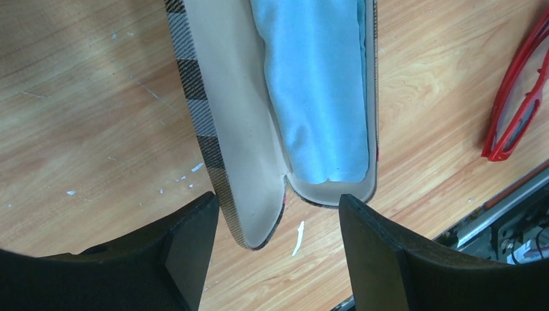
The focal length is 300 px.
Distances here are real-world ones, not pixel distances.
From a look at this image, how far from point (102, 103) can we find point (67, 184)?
50 mm

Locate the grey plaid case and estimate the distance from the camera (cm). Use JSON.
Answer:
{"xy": [211, 124], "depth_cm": 12.8}

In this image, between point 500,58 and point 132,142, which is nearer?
point 132,142

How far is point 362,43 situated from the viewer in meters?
0.151

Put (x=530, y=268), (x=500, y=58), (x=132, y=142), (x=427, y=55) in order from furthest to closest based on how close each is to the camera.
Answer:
(x=500, y=58), (x=427, y=55), (x=132, y=142), (x=530, y=268)

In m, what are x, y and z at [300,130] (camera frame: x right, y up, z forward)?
(0.015, 0.015, 0.177)

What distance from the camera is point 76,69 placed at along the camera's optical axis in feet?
0.476

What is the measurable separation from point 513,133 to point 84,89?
328mm

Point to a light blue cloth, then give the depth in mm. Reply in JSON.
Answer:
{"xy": [319, 83], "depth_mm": 166}

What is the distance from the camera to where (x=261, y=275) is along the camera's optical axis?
0.796 ft

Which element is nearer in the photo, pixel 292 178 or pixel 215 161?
pixel 215 161

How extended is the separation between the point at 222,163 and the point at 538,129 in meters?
0.348

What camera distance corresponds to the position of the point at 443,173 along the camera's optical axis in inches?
10.85

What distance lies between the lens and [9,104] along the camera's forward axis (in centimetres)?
14.1

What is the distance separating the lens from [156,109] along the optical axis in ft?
0.542

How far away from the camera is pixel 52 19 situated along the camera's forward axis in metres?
0.135

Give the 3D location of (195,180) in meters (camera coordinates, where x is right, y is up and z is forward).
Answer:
(-0.051, -0.016, 0.190)

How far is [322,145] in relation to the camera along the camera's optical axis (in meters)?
0.183

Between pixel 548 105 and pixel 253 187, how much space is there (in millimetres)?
327
